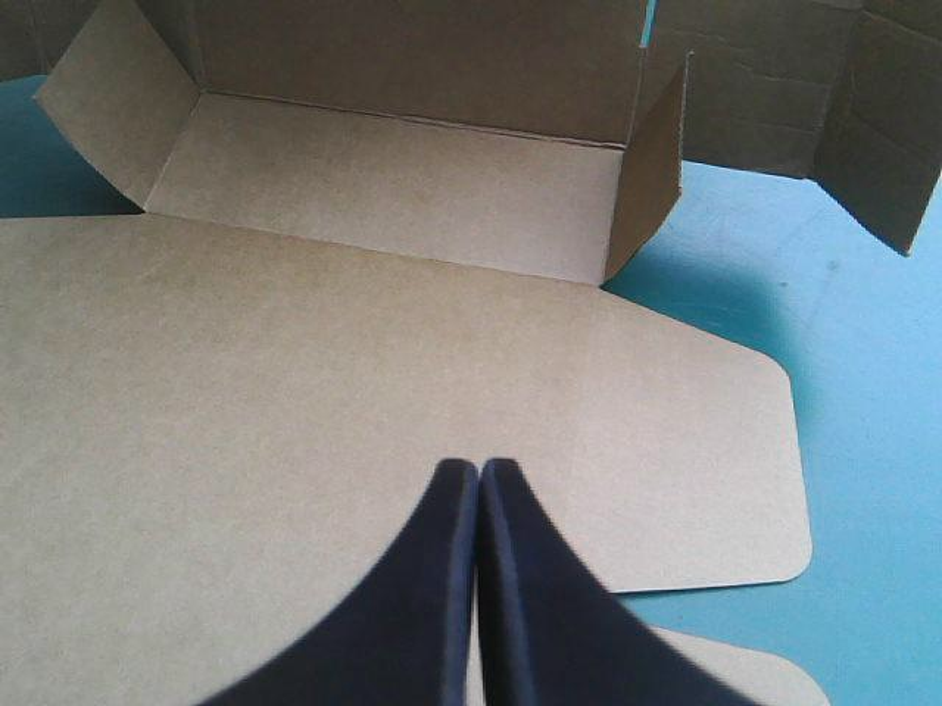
### Does the TCP fall short of the lid @ <370, 383> after 50 centimeters along its heading? Return a boolean.
false

### With a tolerance of 4 centimeters, is the gripper pointed at the lid @ <370, 383>? Return a boolean.
false

